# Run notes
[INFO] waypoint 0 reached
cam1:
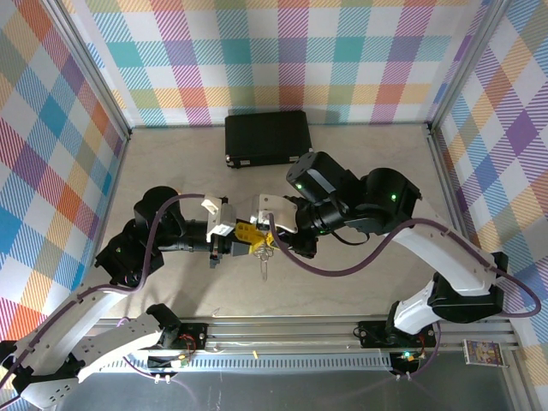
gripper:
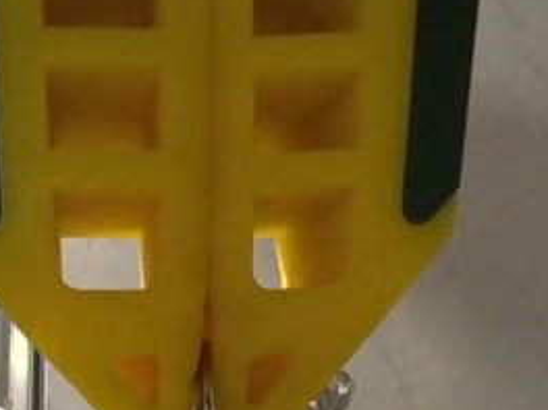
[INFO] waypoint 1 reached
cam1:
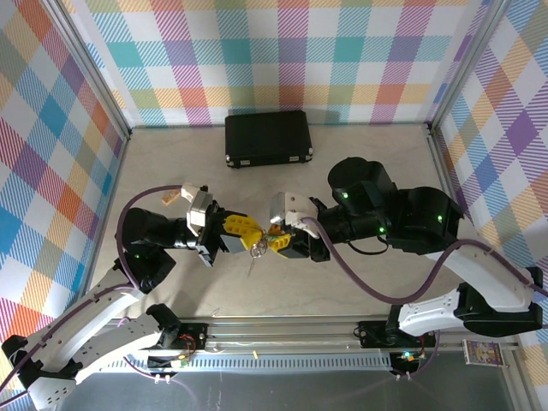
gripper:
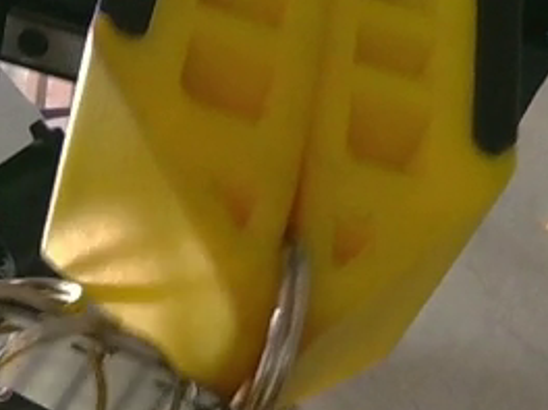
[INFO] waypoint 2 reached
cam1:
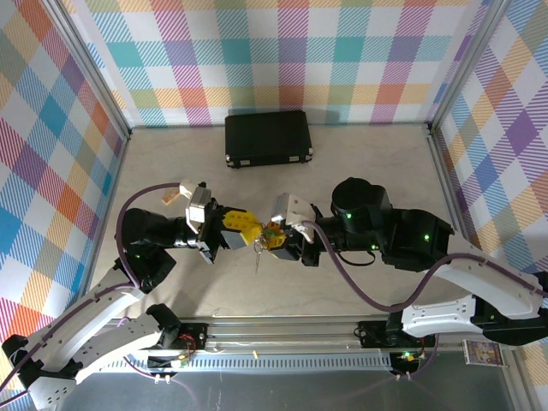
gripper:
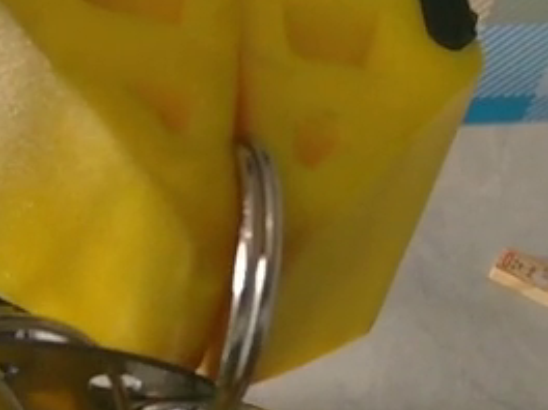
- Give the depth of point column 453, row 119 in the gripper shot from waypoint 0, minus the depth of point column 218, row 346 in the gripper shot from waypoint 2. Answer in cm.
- 2.5 centimeters
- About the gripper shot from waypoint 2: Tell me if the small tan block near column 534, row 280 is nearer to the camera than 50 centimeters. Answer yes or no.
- no
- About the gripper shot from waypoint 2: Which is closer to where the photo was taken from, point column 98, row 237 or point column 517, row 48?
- point column 98, row 237
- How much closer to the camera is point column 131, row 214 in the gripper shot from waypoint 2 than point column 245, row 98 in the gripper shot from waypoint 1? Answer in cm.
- 3.1 centimeters
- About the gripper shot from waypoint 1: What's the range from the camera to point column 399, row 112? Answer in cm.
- 9.4 centimeters
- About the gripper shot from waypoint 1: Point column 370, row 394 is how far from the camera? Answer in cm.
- 57.2 centimeters
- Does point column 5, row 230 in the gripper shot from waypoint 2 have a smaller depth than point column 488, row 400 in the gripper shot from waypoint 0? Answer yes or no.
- yes
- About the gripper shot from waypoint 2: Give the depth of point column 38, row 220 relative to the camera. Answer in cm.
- 6.7 centimeters
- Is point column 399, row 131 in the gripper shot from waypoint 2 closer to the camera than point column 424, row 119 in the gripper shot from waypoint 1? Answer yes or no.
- yes
